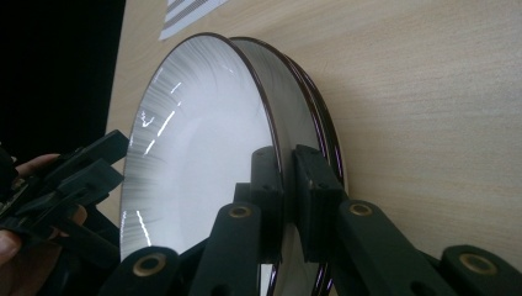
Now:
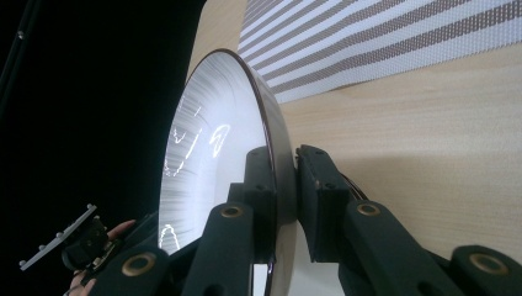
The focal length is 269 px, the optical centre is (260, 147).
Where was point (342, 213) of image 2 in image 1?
on the gripper
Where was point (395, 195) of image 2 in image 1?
[344, 79]
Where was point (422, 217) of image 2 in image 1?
[375, 97]
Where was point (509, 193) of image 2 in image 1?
[482, 38]
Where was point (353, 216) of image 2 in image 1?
on the gripper
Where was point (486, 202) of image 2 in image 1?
[453, 59]
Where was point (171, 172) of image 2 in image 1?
moved
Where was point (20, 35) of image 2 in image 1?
out of view
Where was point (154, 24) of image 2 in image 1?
out of view
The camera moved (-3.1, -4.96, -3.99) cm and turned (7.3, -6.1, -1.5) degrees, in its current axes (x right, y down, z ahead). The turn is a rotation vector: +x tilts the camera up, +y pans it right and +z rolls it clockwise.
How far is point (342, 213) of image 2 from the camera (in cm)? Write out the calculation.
In image 1: it moves with the camera, so can't triangulate
Depth ≈ 7.7 cm
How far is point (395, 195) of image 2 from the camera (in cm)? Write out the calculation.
In image 1: (344, 79)
Lens distortion: small
Corrected for the turn = (344, 79) rotated by (-7.3, 6.1, 1.5) degrees = (376, 115)
Shift in y = 115 − 195 = -80 px
Pixels from centre = 115 − 147 = -32 px
Depth = (focal length × move down − pixels from centre × move ahead) ÷ shift = (269 × (-4.96) − (-32) × (-3.99)) ÷ (-80) = (-1334.24 − 127.68) ÷ (-80) = -1461.92 ÷ (-80) = 18.3 cm
